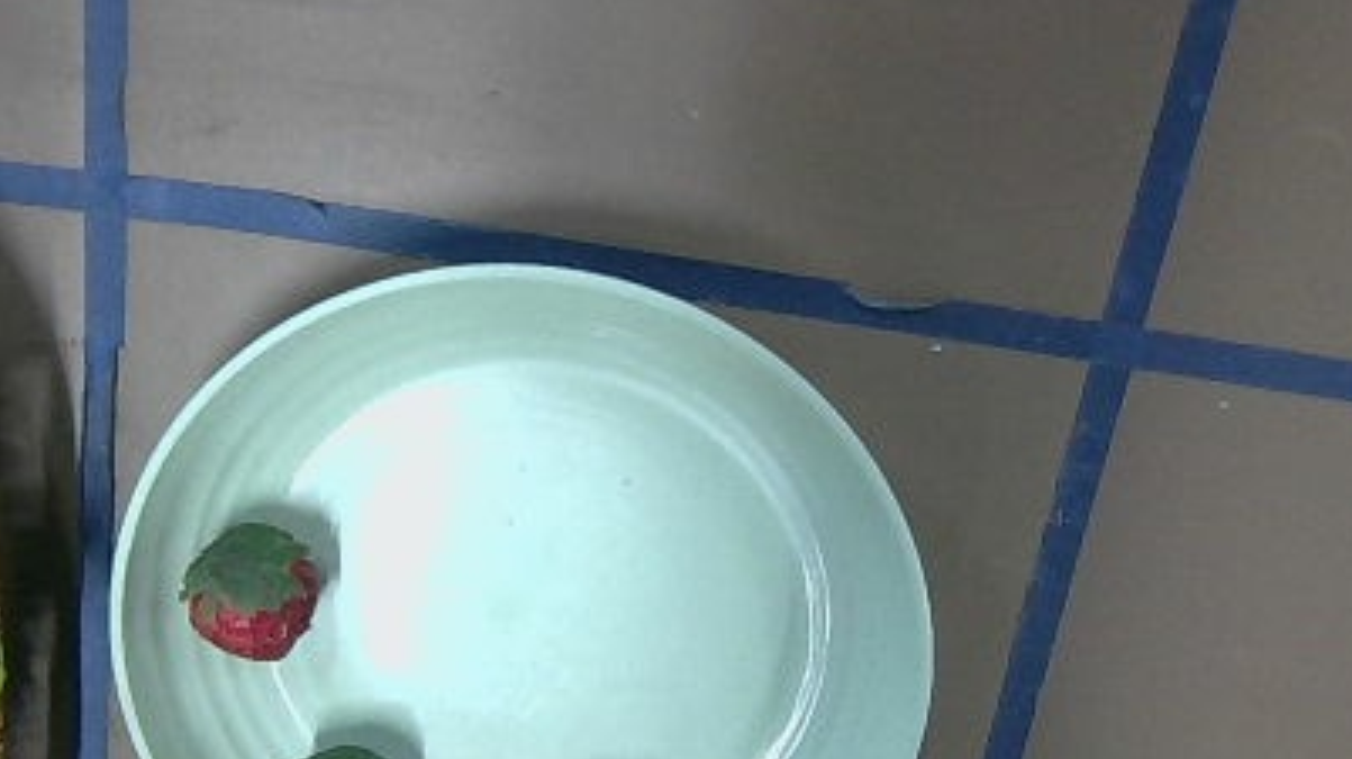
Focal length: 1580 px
Width-wise, the small red strawberry at (247, 595) comes in at 1.2 inches.
The plate at (615, 554) appears at a camera distance of 15.1 inches.
